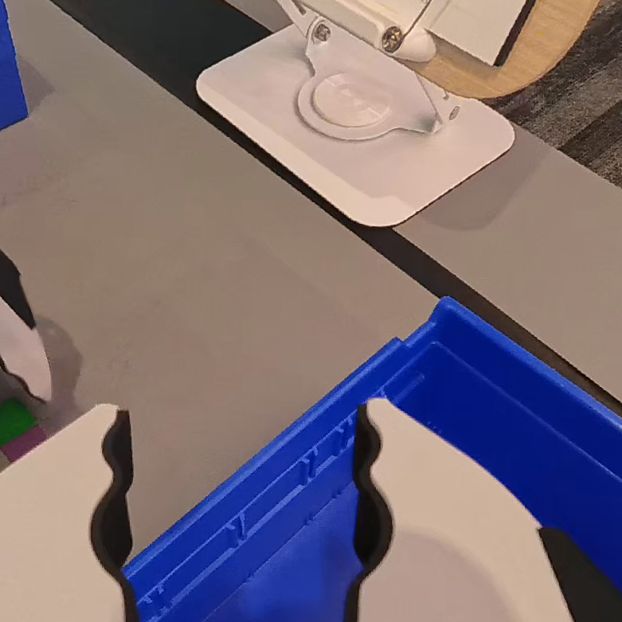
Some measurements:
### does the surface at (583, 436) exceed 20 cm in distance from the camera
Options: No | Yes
Yes

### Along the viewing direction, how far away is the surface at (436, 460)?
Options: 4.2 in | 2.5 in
4.2 in

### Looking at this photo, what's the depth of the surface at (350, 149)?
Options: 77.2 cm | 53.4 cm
53.4 cm

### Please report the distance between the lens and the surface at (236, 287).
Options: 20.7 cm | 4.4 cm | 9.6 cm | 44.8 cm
44.8 cm

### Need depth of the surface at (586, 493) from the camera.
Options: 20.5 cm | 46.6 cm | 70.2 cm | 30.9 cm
30.9 cm

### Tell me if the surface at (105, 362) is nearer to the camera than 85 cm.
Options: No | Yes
Yes

